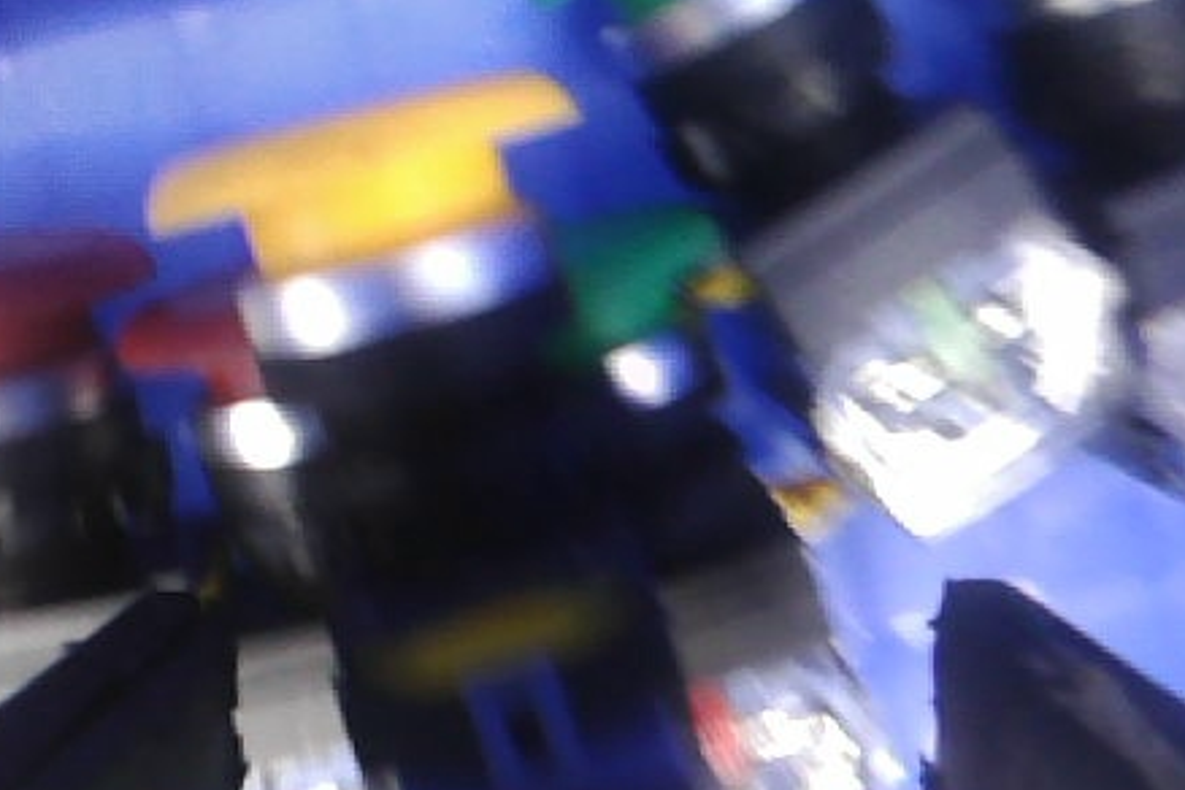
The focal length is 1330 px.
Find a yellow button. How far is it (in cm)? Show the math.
Position in the image: (366, 185)
Endpoints: (350, 115), (384, 254)
Size in pixels = √((384 − 350)² + (254 − 115)²) = 143 px
Real size ≈ 1.2 cm
Depth = focal length × real size ÷ size in pixels = 1330 × 1.2 ÷ 143 = 11.2 cm
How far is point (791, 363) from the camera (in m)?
0.150
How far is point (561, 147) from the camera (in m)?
0.171
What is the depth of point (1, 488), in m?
0.141
